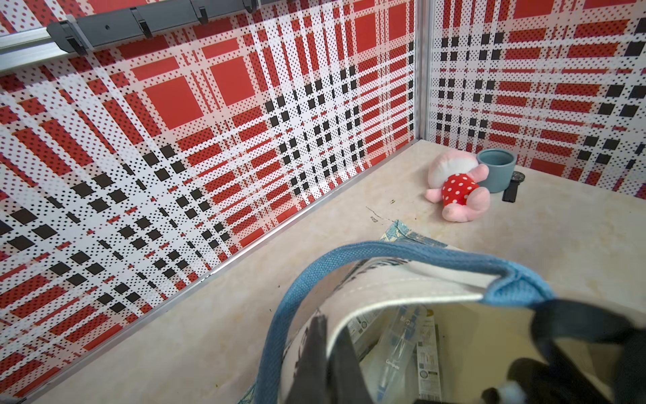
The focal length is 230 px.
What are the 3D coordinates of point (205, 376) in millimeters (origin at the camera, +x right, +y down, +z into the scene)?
(-204, 281, 384)

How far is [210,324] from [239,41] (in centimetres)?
52.8

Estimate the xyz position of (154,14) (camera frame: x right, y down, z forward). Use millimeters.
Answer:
(-246, -249, 324)

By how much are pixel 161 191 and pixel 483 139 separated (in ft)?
2.85

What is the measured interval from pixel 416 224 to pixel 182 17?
557 mm

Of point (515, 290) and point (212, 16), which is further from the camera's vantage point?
point (212, 16)

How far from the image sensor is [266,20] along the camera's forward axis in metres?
0.45

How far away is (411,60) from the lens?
0.71 m

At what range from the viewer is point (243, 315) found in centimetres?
45.5

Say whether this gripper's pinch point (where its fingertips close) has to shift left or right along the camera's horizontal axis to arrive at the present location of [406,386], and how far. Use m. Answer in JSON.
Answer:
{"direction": "right", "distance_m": 0.095}

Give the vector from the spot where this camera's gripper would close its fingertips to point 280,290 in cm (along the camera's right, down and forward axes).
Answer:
(-9.7, 12.8, 38.4)

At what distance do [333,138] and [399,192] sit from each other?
0.24 m

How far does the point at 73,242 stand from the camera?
0.42 metres

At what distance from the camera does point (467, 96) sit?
67.2cm

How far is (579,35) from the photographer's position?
449mm

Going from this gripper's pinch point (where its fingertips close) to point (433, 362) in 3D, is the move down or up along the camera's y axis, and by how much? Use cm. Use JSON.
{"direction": "down", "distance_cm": 13.2}

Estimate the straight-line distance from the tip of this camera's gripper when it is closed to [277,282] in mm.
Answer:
432

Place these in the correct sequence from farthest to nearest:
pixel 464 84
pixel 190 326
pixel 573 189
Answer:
pixel 464 84 → pixel 573 189 → pixel 190 326

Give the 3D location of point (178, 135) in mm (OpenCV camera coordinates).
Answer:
(-289, -119, 445)

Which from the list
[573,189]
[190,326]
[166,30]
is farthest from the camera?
[573,189]

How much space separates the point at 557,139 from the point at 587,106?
0.08 meters

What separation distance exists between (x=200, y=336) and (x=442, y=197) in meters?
0.58

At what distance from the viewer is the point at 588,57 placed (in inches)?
17.83

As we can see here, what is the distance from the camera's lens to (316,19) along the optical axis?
503mm

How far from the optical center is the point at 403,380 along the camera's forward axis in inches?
10.57

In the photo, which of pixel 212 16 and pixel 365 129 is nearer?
pixel 212 16

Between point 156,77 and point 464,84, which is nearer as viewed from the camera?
point 156,77
